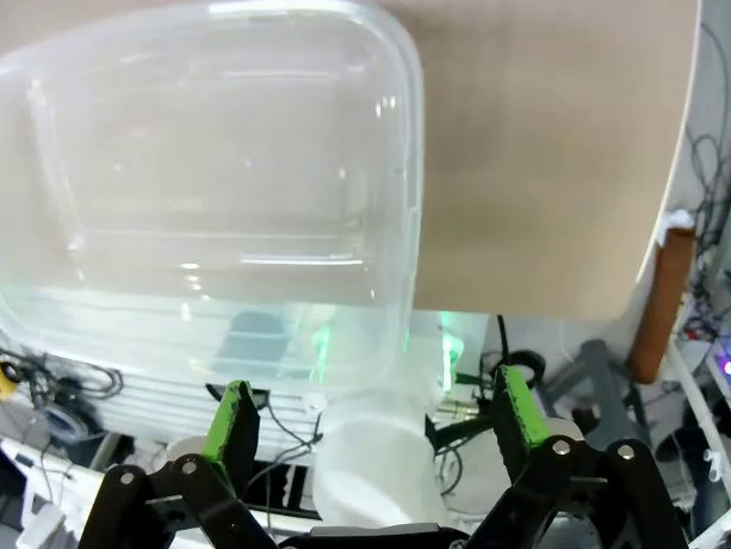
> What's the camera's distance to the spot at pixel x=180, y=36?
~229 mm
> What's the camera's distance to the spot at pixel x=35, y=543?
~641 mm
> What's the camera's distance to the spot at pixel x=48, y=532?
~678 mm
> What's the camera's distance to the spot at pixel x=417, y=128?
~159 mm
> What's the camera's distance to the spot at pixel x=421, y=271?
~310 mm
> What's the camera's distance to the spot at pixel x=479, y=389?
~507 mm
